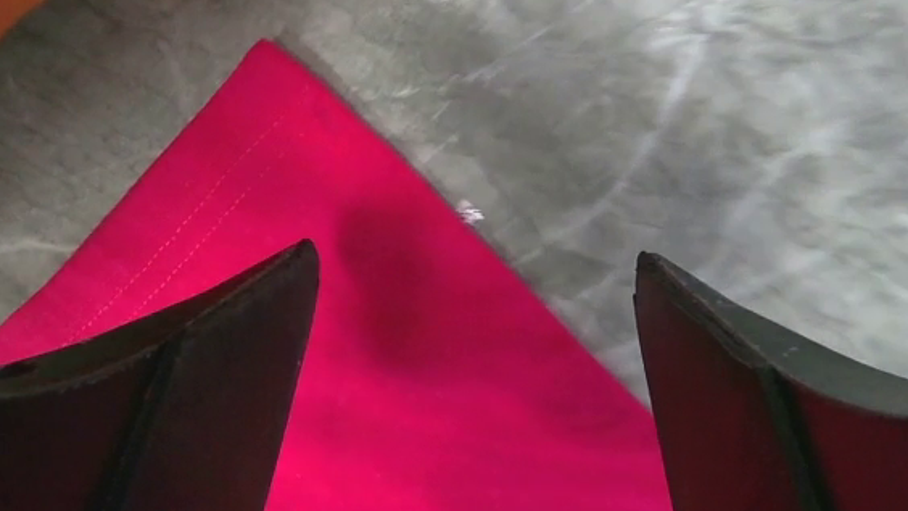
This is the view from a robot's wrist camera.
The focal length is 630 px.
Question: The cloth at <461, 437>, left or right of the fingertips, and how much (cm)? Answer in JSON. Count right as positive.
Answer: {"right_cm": -0.5}

